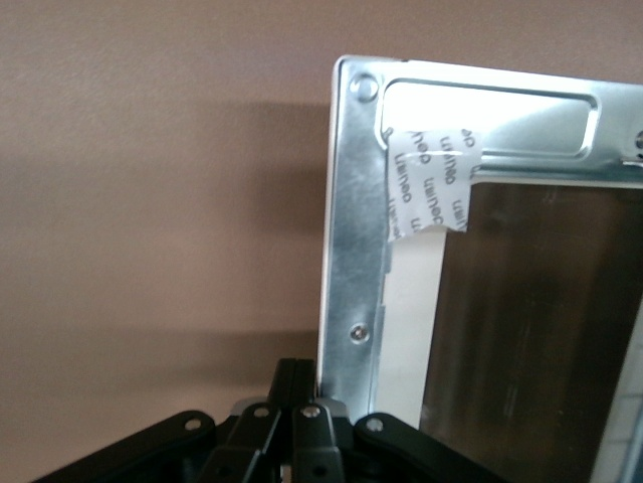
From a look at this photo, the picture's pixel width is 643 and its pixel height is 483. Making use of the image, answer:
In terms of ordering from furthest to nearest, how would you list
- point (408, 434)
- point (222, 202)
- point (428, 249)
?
point (222, 202) > point (428, 249) > point (408, 434)

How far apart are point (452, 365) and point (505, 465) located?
68 millimetres

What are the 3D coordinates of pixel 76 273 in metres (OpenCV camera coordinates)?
(-0.114, 0.014, 0.175)

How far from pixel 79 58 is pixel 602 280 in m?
0.233

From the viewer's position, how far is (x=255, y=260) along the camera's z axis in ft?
0.594

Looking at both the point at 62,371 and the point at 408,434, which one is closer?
the point at 408,434

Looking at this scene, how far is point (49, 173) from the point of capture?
16.4 centimetres

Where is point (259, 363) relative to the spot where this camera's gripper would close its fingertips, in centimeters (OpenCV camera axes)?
(-2.4, 0.8, 4.0)

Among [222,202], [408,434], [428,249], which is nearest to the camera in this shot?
[408,434]

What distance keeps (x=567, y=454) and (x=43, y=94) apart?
282 mm

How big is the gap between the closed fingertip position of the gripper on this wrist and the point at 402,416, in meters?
0.045

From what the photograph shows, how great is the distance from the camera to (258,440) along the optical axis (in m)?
0.096

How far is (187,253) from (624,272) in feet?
0.610

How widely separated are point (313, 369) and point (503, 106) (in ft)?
0.343

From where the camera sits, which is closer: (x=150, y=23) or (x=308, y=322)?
(x=150, y=23)

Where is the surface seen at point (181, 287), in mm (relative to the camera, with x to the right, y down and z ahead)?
(-68, 21, 181)

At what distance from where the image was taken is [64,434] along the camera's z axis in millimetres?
195

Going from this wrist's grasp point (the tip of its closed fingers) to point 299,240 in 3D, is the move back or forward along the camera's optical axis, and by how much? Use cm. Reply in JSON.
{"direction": "forward", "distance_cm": 2.6}

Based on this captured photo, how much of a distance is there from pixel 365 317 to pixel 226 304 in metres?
0.094

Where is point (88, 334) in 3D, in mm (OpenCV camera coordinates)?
(-113, 44, 183)

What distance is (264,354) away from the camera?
0.193 metres

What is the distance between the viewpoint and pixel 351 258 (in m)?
0.107

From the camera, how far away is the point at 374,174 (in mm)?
101

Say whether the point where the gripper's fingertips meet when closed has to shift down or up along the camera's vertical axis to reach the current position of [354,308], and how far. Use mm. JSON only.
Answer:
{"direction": "up", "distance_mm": 34}

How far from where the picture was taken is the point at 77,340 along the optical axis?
0.602 ft

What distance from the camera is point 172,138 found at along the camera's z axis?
6.48 inches

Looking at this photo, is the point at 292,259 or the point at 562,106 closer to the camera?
the point at 562,106
